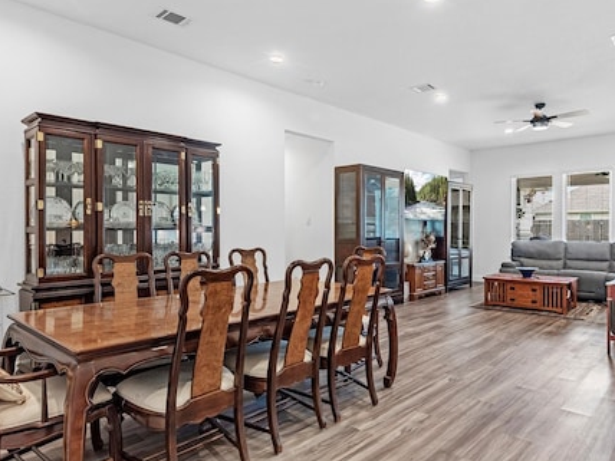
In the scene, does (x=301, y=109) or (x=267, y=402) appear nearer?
(x=267, y=402)

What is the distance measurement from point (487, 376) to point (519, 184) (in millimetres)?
6836

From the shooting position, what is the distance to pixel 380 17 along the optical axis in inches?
148

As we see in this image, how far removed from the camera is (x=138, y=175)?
14.0 ft

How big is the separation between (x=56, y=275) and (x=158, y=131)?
1.75m

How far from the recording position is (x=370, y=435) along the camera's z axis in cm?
271

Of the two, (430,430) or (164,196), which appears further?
(164,196)

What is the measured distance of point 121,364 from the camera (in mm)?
2072

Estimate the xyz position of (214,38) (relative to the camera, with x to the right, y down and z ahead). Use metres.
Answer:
(-0.87, -1.86, 4.42)

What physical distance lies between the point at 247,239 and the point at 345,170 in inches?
78.5

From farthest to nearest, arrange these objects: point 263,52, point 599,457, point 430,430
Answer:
point 263,52 > point 430,430 > point 599,457

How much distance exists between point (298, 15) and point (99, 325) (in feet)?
9.41

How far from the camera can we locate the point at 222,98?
5342mm

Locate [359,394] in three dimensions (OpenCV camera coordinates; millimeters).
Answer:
(413, 1240, 3384)

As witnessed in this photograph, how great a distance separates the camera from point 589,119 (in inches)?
269

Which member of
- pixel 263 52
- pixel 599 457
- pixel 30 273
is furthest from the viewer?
pixel 263 52

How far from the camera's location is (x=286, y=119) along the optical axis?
6040 mm

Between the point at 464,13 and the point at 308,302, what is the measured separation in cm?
276

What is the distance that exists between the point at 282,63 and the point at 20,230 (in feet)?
9.68

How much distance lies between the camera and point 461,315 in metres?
6.07

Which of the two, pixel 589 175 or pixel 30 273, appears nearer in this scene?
pixel 30 273

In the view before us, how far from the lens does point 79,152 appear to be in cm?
394

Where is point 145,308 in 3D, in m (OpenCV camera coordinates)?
(-0.99, 0.48, 2.96)
